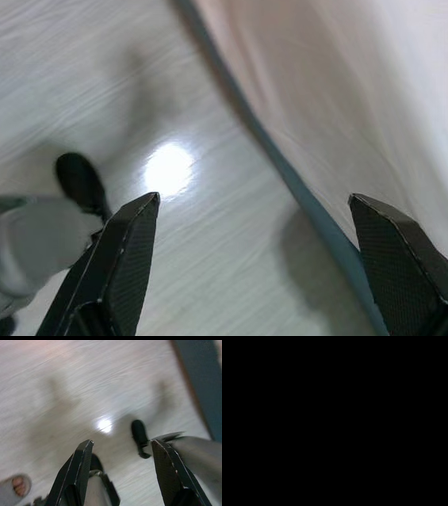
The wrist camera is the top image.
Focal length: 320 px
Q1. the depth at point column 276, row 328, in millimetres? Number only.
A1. 736

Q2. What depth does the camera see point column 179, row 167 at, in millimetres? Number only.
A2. 639

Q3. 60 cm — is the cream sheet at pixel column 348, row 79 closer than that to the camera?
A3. Yes

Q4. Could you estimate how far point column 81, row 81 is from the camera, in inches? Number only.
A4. 22.9

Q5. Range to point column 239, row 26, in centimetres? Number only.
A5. 34.2

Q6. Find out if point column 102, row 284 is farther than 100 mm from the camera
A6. No

